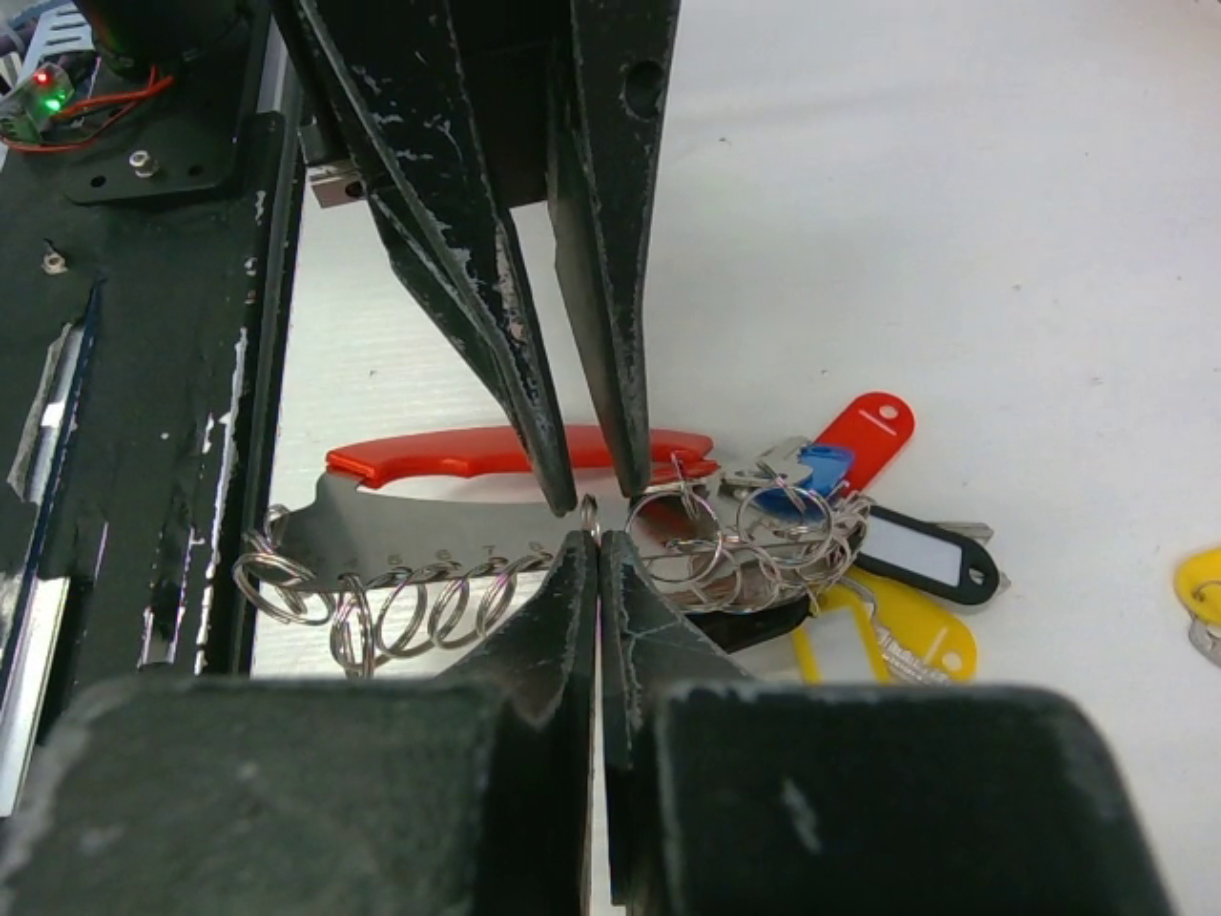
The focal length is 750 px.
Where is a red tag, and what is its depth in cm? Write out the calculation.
Pixel: (874, 428)
Edges: (842, 413), (890, 461)
Size in pixels = sqrt((890 - 842)**2 + (461 - 413)**2) = 68 px
Actual size ~ 2.2 cm
Depth = focal length * actual size / size in pixels = 750 * 2.2 / 68 = 24.3 cm
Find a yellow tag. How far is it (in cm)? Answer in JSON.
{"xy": [1197, 581], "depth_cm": 21.6}
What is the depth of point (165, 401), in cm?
26.2
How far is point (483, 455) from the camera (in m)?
0.20
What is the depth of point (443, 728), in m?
0.03
